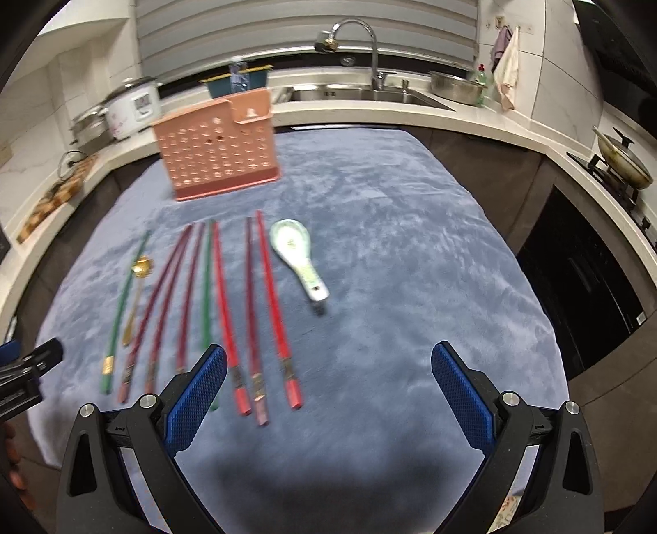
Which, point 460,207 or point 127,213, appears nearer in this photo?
point 460,207

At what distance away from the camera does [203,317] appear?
21.5cm

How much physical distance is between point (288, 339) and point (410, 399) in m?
0.107

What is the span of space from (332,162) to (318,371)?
1.124ft

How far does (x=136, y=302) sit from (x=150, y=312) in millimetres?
33

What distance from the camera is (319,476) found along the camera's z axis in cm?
13.1

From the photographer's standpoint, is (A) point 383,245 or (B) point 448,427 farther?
(A) point 383,245

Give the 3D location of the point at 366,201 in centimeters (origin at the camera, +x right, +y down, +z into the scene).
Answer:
(4.7, -9.5, 31.4)

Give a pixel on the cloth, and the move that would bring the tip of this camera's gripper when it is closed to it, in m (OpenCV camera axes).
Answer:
(410, 287), offset (0.074, -0.026, 0.099)

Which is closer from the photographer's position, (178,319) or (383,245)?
(178,319)

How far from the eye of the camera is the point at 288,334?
20.5 cm

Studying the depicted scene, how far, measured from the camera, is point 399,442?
0.145 metres

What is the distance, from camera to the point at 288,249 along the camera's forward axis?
258 millimetres

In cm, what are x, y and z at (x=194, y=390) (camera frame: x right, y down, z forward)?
(-5.0, 4.2, 7.6)

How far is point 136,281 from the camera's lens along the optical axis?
0.803 feet

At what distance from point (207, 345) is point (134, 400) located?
9.6 centimetres

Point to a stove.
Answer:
[613, 183]

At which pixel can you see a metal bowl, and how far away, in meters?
[456, 86], 0.720 meters

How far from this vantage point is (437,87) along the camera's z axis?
79.5 centimetres

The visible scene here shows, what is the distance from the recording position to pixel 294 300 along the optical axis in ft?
0.741
